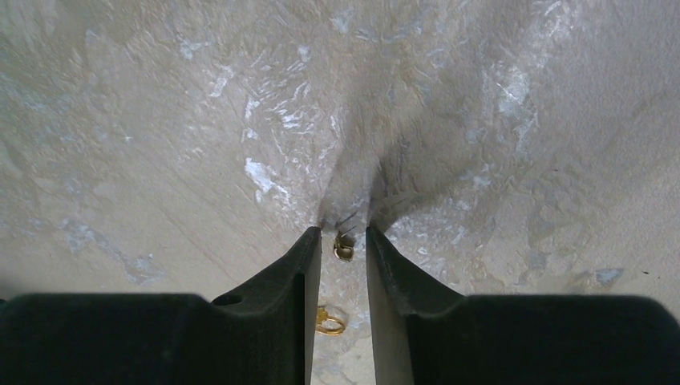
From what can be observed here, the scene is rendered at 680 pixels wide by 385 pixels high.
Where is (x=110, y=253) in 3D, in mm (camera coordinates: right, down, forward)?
(-133, 31, 194)

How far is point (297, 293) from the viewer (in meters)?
0.082

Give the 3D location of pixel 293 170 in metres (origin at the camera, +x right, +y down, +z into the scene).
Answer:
(-0.021, -0.011, 0.139)

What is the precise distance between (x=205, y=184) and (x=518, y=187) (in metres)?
0.127

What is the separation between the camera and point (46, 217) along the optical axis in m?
0.185

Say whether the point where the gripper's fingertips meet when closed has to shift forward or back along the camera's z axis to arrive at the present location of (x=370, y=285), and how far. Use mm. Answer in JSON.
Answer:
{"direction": "back", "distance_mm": 20}

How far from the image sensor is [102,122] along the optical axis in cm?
14.2

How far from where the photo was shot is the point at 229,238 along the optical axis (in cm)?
16.9

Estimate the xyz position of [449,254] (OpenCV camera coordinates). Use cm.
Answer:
(4.4, 2.4, 15.1)

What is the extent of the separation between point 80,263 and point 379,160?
0.636 ft

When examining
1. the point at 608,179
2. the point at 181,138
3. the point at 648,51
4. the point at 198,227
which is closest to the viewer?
the point at 648,51

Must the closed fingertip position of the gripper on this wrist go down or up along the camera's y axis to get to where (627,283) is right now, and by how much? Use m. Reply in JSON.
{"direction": "down", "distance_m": 0.020}

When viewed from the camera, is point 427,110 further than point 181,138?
No

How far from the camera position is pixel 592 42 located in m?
0.096

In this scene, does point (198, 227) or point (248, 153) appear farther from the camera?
point (198, 227)

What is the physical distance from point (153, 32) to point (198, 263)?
115mm

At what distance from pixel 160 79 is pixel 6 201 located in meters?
0.134

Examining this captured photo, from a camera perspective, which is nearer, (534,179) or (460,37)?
(460,37)

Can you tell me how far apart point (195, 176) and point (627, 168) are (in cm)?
16.3

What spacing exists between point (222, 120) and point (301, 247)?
5.8cm

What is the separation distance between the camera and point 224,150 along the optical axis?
0.139m

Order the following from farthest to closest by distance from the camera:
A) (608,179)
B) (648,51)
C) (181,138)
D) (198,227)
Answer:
1. (198,227)
2. (181,138)
3. (608,179)
4. (648,51)

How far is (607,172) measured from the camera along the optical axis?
117 mm

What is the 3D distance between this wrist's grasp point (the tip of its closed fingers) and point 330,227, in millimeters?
7

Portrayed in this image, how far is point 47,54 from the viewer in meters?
0.128

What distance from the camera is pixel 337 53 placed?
11.0 centimetres

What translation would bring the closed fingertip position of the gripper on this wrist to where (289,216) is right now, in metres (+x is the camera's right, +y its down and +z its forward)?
(-0.024, -0.007, 0.004)
